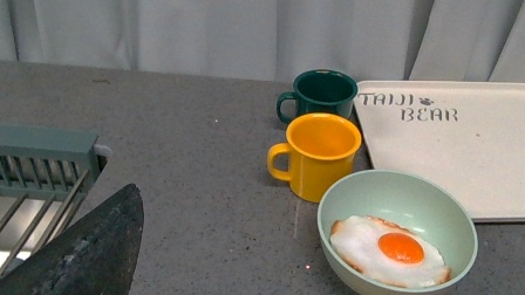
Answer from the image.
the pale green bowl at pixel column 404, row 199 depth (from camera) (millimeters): 443
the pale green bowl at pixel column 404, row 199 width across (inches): 5.3
